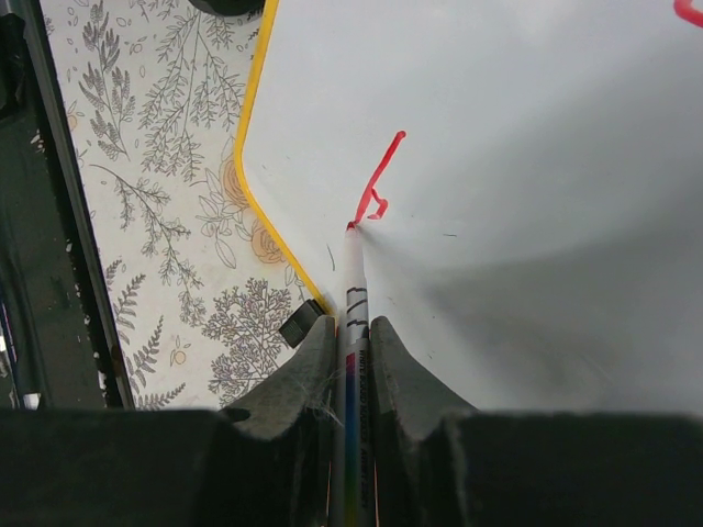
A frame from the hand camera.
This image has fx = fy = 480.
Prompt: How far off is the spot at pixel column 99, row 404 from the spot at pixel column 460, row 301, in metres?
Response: approx. 0.244 m

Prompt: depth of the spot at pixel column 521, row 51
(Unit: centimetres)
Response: approx. 11.2 cm

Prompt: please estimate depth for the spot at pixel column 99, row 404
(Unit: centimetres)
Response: approx. 29.3 cm

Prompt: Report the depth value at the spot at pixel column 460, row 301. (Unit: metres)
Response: approx. 0.165 m

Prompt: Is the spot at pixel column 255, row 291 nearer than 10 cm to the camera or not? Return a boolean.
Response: false

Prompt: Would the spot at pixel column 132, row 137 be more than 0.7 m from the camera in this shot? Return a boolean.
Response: false

